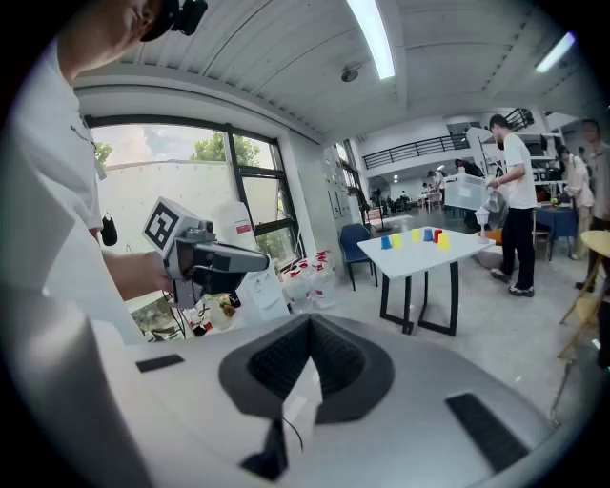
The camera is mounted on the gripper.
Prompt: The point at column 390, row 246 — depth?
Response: 0.87 m

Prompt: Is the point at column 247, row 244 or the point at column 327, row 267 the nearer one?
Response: the point at column 247, row 244

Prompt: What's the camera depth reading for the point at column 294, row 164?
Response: 2.19 m

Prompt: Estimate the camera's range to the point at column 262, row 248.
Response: 1.95 m

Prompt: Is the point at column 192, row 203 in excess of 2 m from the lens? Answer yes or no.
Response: no

